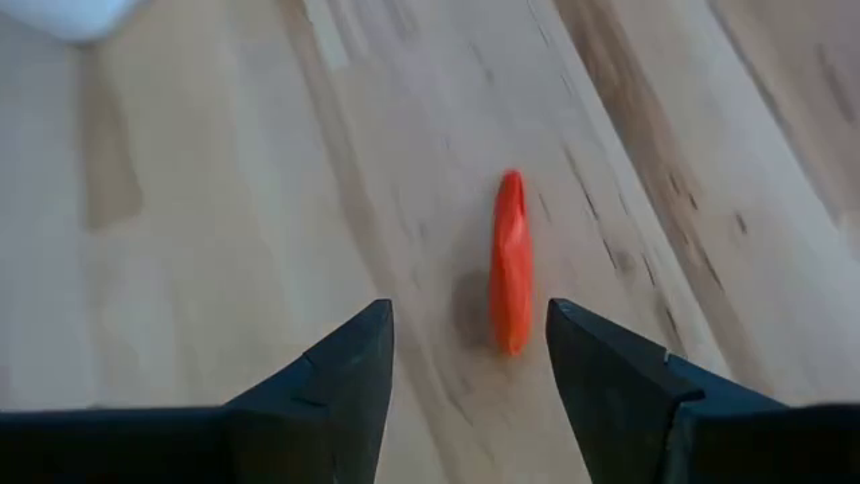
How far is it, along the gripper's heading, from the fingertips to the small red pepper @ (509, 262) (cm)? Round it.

3

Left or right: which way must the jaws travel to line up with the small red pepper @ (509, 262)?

right

